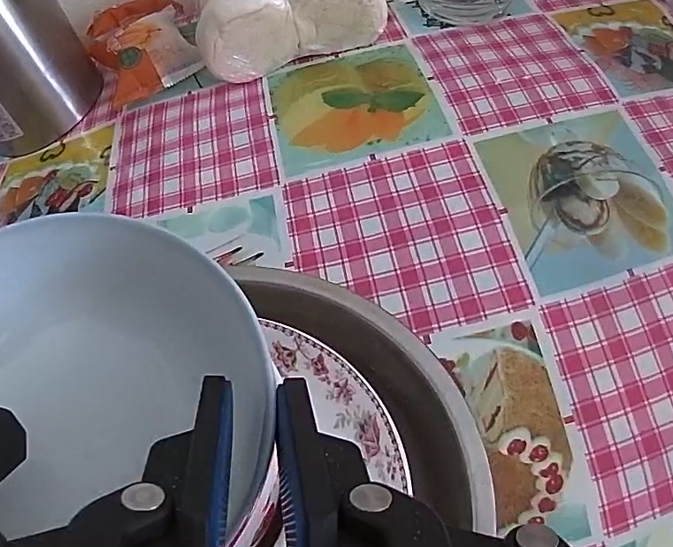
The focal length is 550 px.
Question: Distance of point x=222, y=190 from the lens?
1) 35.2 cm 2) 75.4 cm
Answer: 1

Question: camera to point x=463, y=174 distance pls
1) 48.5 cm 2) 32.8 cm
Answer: 2

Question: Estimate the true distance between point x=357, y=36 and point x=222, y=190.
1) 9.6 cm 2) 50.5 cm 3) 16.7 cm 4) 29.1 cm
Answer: 3

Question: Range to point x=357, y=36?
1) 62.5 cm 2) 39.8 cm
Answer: 2

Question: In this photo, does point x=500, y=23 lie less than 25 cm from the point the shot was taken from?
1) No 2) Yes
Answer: 1

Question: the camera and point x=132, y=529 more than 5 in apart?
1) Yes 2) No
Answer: 2

